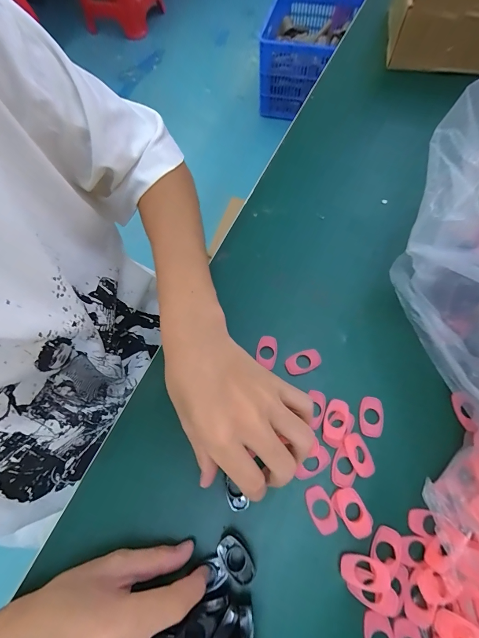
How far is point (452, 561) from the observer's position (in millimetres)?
205

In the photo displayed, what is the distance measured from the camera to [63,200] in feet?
0.811

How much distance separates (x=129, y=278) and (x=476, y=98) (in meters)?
0.344

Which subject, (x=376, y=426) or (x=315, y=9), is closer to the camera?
(x=376, y=426)

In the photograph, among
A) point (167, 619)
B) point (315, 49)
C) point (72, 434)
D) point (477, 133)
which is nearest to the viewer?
point (167, 619)

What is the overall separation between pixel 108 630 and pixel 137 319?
302mm

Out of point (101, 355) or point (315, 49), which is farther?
point (315, 49)

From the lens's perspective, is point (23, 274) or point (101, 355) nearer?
point (23, 274)

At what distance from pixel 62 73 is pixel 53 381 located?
0.243 metres

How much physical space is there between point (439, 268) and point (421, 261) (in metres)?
0.014

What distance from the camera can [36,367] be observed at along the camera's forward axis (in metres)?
0.226

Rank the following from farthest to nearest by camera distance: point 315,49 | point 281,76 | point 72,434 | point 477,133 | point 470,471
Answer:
point 281,76 > point 315,49 > point 72,434 > point 470,471 > point 477,133

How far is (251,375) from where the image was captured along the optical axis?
0.209 m

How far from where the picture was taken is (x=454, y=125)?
0.207 meters

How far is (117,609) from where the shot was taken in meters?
0.178

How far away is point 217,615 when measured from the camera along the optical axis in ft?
0.705

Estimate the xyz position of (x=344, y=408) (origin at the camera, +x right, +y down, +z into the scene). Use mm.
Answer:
(90, 77, 261)

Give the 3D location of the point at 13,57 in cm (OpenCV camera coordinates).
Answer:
(-14.3, -16.5, 19.3)

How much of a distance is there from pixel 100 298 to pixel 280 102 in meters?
1.583

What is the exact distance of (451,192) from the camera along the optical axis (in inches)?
8.36

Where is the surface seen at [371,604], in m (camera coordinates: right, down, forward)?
(0.090, 0.196, 0.209)

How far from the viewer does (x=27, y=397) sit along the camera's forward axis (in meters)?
0.248
